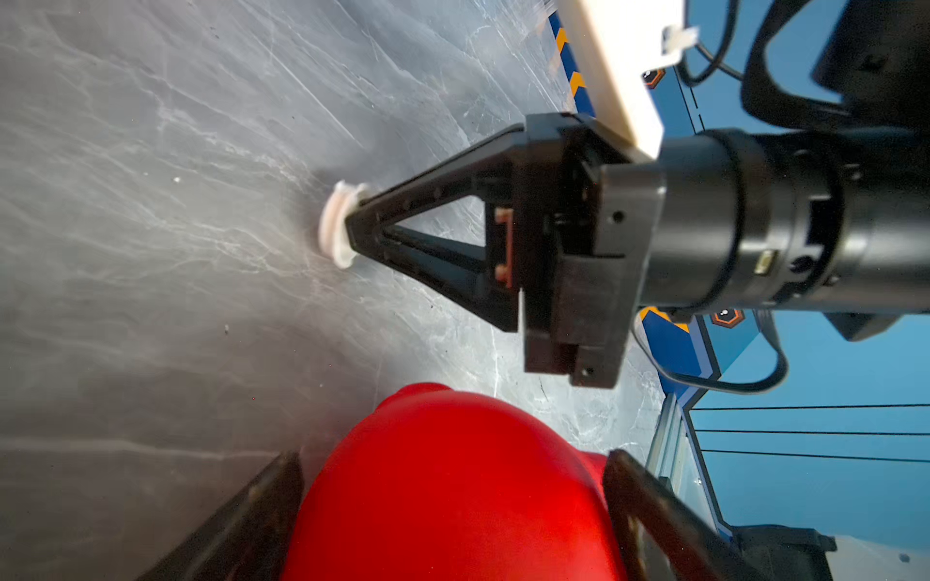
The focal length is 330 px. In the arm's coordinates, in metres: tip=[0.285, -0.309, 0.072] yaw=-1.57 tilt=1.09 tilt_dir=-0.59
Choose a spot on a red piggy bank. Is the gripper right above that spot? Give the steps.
Red piggy bank: at (454, 503)
Going straight down, the gripper lands at: (455, 469)
Error right in the picture ≈ -0.018 m
Error up in the picture ≈ -0.003 m
Picture right, in the arm's axes = (cos(yaw), sin(yaw)) = (cos(-1.57), sin(-1.57)) = (0.001, -1.000)
Picture up, in the arm's axes = (-sin(yaw), cos(yaw)) = (1.000, 0.001)
Move = error right × picture right + error up × picture up = -0.018 × (0.001, -1.000) + (-0.003) × (1.000, 0.001) = (-0.003, 0.018) m
New position = tip + move = (0.285, -0.309) + (-0.003, 0.018) = (0.282, -0.291) m
Distance to move = √((-0.003)² + 0.018²) = 0.018 m
Lined up (within 0.02 m)? 0.018 < 0.02, so yes
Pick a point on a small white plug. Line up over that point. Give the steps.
Small white plug: at (337, 227)
Going straight down, the gripper lands at: (455, 469)
Error right in the picture ≈ -0.021 m
Error up in the picture ≈ 0.088 m
Picture right, in the arm's axes = (cos(yaw), sin(yaw)) = (cos(-1.57), sin(-1.57)) = (0.001, -1.000)
Picture up, in the arm's axes = (-sin(yaw), cos(yaw)) = (1.000, 0.001)
Move = error right × picture right + error up × picture up = -0.021 × (0.001, -1.000) + 0.088 × (1.000, 0.001) = (0.088, 0.021) m
New position = tip + move = (0.285, -0.309) + (0.088, 0.021) = (0.373, -0.288) m
Distance to move = √(0.088² + 0.021²) = 0.090 m
Lined up before the move (within 0.02 m)? 0.090 ≥ 0.02, so no
